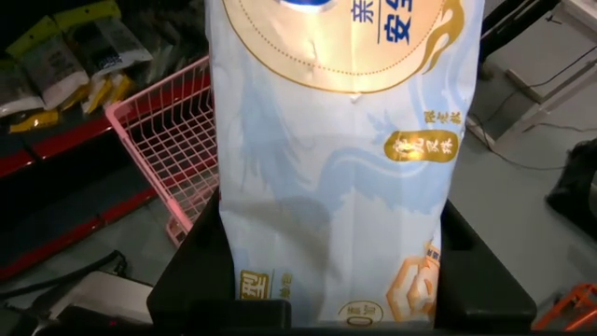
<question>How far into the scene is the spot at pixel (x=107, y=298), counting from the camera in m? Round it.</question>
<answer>0.87</answer>
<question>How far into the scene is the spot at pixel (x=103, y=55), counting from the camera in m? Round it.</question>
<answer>0.79</answer>
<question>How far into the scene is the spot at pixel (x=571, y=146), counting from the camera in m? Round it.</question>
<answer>1.73</answer>
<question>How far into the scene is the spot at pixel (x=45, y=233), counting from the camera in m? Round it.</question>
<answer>1.06</answer>
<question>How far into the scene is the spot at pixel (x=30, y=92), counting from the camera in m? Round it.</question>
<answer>0.77</answer>
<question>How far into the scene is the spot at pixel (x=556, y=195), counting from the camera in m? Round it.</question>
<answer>1.47</answer>
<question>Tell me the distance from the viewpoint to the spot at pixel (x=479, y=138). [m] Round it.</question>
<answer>1.61</answer>
